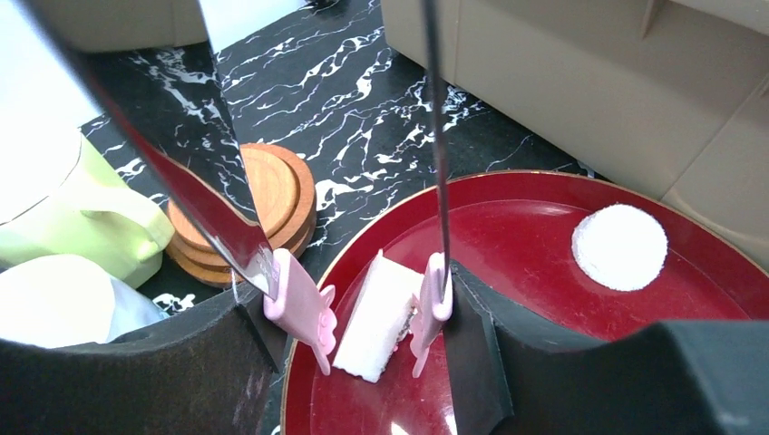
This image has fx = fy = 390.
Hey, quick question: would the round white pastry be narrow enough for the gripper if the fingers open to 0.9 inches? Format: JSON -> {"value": false}
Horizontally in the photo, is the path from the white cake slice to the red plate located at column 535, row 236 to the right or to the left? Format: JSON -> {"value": "right"}
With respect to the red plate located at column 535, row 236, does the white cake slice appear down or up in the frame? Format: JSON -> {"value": "down"}
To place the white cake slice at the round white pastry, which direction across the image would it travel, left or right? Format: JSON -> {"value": "right"}
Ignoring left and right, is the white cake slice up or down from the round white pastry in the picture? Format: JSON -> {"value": "down"}
